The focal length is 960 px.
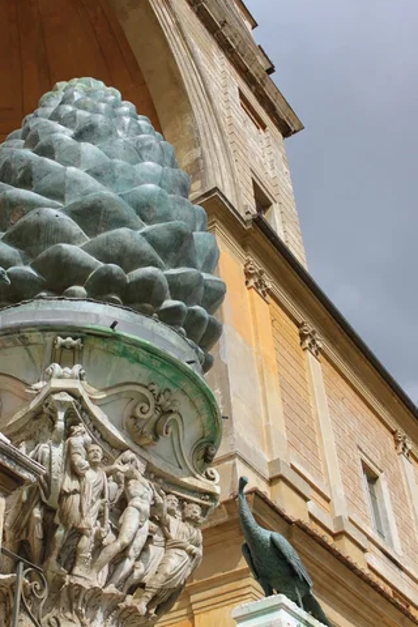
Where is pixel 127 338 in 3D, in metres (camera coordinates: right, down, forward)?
(-0.32, 0.10, 3.81)

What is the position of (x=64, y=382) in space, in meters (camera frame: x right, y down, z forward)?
(-0.55, 0.26, 3.63)

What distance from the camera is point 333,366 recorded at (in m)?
13.6

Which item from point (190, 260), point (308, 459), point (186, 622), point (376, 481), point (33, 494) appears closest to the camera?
point (33, 494)

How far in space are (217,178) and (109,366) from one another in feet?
29.7

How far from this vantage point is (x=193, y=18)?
1546 centimetres

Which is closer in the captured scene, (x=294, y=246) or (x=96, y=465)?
(x=96, y=465)

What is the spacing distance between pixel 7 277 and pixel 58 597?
124 cm

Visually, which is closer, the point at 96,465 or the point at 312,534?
the point at 96,465

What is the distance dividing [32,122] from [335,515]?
25.5 feet

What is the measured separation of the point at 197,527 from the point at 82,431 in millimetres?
686

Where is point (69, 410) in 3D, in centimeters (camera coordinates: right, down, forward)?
(-52, 37, 360)

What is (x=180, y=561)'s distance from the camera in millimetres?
3700

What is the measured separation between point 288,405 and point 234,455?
2384mm

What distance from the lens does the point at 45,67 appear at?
14848 mm

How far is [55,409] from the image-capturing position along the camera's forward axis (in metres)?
3.58

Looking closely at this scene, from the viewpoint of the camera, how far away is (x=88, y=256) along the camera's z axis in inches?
159

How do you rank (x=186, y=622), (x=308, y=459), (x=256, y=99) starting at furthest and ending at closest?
(x=256, y=99) → (x=308, y=459) → (x=186, y=622)

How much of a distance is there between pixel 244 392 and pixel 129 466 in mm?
6643

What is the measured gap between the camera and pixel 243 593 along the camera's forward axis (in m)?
8.11

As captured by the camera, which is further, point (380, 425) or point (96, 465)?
point (380, 425)

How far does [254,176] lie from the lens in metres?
15.3

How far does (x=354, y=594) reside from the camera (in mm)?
10280
